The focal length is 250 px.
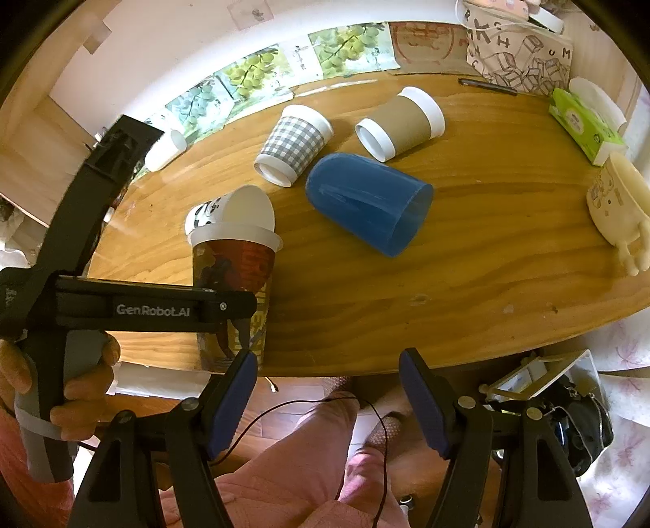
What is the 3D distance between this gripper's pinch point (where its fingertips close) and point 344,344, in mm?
80

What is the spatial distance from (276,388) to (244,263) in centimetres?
89.4

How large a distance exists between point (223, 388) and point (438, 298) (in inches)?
6.96

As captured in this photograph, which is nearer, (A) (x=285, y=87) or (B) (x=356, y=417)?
(A) (x=285, y=87)

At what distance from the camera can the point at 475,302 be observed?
7.38 inches

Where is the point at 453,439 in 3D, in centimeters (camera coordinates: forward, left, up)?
(6.1, -3.9, -4.8)

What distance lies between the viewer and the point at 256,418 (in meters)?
0.929

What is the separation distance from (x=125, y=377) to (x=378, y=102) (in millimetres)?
973

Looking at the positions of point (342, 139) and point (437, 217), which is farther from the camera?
point (342, 139)

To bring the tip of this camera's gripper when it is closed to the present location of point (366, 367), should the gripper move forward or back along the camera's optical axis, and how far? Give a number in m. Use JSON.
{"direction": "forward", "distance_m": 0.068}

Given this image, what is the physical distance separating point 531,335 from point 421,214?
0.484ft

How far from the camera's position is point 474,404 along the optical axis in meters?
0.070

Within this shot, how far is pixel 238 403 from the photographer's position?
92 millimetres

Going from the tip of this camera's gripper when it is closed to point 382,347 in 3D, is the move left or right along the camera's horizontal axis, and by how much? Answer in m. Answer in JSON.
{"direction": "right", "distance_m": 0.043}

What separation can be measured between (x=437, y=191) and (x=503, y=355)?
0.171m

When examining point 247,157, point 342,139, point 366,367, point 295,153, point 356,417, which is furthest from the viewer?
point 356,417

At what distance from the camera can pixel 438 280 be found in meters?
0.202

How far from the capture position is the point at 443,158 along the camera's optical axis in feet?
0.789

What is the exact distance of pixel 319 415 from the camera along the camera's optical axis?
0.602 metres

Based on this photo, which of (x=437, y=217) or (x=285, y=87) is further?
(x=285, y=87)

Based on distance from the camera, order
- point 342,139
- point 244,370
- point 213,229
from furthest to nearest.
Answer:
point 342,139 > point 213,229 > point 244,370

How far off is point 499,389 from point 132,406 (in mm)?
1987

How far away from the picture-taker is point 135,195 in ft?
1.428

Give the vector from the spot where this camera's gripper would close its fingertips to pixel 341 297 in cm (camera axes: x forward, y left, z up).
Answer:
(9.3, -1.0, 2.7)

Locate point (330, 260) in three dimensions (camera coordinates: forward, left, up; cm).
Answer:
(23.6, -0.1, 2.5)

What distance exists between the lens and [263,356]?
0.731 ft

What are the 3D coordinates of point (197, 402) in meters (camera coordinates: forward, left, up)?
(0.075, 0.048, -0.042)
